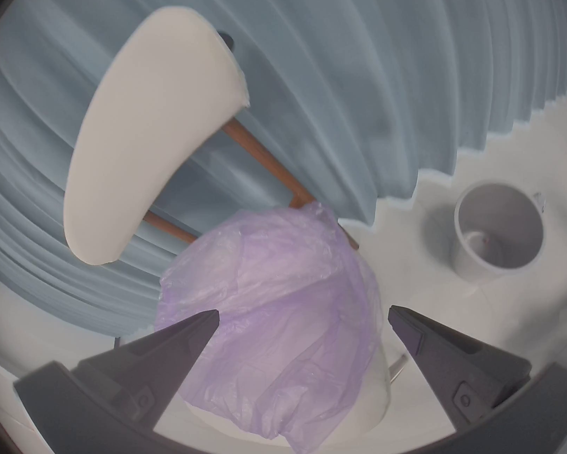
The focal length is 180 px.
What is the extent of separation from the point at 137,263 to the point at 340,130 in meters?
0.84

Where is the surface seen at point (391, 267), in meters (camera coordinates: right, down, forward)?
(0.363, 0.141, 0.547)

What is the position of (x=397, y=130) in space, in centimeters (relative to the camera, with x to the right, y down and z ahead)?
(26.1, -22.3, 33.8)

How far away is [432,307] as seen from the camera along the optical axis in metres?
0.41

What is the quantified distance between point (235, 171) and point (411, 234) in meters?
0.60

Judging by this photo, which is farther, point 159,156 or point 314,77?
point 314,77

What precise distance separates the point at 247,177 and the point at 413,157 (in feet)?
1.68

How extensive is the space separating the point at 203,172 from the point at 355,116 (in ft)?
1.33

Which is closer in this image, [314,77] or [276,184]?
[314,77]

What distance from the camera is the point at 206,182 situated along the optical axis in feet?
1.54

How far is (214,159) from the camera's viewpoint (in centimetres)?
34.2

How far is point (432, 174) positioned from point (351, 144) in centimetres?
39.5

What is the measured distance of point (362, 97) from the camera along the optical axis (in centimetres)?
30.8

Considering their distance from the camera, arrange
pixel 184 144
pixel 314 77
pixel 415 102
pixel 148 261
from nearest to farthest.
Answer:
pixel 184 144
pixel 314 77
pixel 415 102
pixel 148 261

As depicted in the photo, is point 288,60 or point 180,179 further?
point 180,179

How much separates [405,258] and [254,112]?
615mm

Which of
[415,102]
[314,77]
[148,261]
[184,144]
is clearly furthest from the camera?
[148,261]

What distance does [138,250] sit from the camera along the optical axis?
1.930 feet

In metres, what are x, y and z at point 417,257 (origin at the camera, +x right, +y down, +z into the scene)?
(0.439, 0.105, 0.502)

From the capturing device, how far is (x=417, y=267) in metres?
0.49

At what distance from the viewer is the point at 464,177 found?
1.575ft

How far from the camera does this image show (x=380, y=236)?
621mm

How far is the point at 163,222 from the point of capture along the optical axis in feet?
1.29
